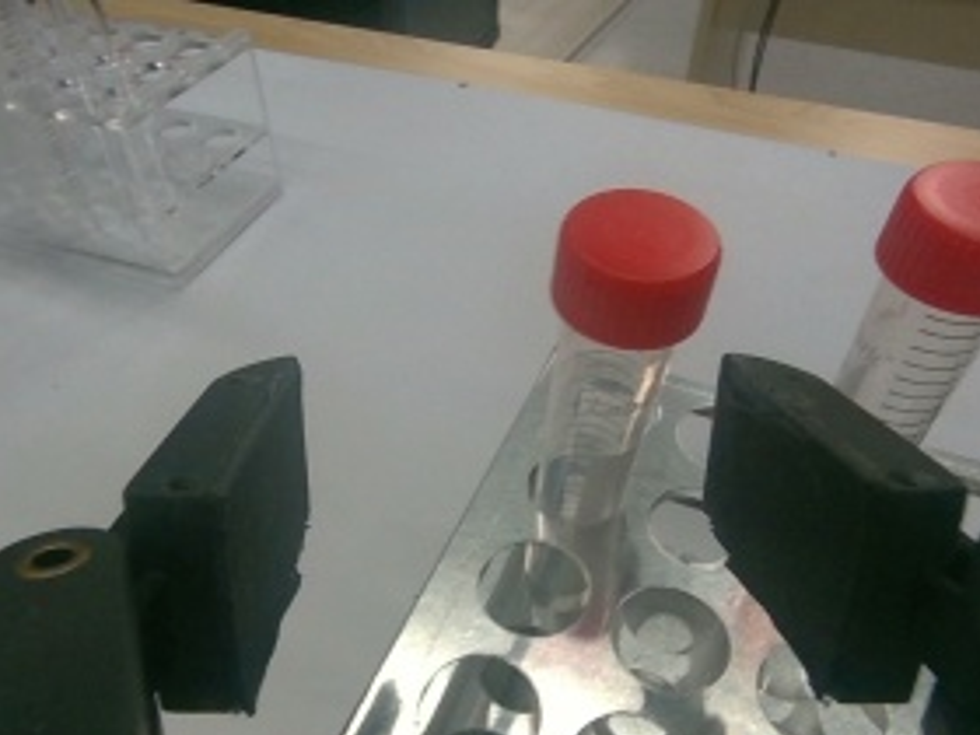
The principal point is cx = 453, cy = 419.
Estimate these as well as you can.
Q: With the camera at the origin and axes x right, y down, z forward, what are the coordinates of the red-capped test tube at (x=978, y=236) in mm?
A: 66, -23, 95
